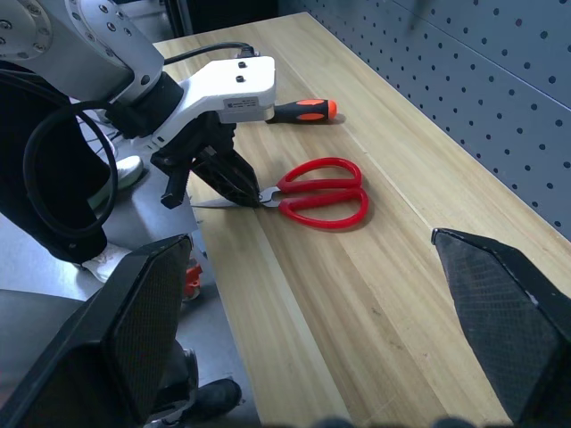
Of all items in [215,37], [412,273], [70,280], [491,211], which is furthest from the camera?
[70,280]

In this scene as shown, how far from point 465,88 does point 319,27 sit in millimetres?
328

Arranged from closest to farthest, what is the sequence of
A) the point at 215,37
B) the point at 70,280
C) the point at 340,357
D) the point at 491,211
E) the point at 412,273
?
the point at 340,357, the point at 412,273, the point at 491,211, the point at 215,37, the point at 70,280

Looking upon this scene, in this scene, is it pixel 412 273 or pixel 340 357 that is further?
pixel 412 273

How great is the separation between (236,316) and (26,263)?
4.038ft

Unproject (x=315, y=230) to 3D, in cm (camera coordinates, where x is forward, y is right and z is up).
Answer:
(31.6, 3.0, -1.4)

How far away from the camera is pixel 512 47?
28.7 cm

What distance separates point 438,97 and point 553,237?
184mm

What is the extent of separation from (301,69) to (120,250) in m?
0.889

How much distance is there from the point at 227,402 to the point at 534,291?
87.4 centimetres

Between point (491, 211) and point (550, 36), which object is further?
point (491, 211)

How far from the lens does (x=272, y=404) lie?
231mm

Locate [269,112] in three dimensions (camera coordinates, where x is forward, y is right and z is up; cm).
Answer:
(24.3, -0.8, 7.1)

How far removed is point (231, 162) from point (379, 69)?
0.974ft

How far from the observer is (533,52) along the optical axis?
10.68 inches

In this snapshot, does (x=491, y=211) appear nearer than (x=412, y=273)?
No

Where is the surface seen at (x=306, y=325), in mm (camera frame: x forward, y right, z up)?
(262, 19, -83)

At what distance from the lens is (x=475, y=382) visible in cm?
23.3

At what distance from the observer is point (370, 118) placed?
0.421 meters

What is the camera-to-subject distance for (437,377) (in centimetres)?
23.6

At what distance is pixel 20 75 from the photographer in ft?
0.782

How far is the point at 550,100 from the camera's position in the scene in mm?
273

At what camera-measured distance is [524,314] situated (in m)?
0.066
